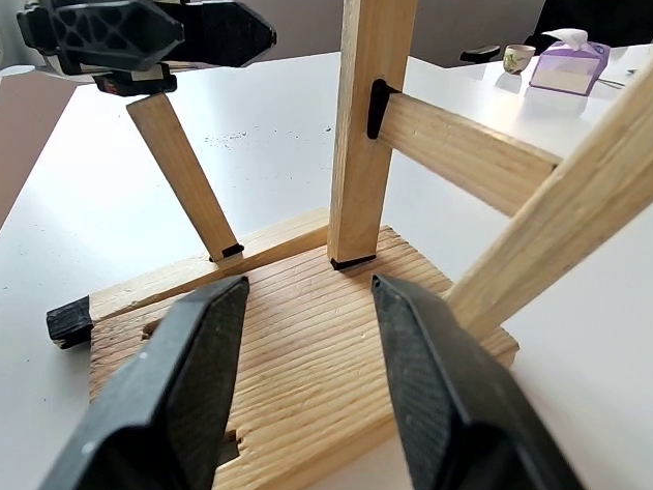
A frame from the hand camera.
Input: If I'm looking through this camera, how far away is the spot at pixel (177, 145)?
Output: About 196 mm from the camera.
Input: how far away is the spot at pixel (177, 145) from the spot at pixel (112, 342)
Output: Roughly 128 mm in a straight line.
Input: depth from camera for the spot at pixel (83, 239)
Output: Looks like 313 mm.
Input: How much distance separates the camera from the spot at pixel (112, 342)?
Output: Roughly 190 mm from the viewpoint.
Input: What's the front-to-back distance from the spot at pixel (648, 146) to the spot at pixel (104, 192), relative to the camera?
Output: I'd say 299 mm.
Input: Which one is farther, camera-wise: the spot at pixel (600, 232) or the spot at pixel (237, 127)?
Output: Looks like the spot at pixel (237, 127).
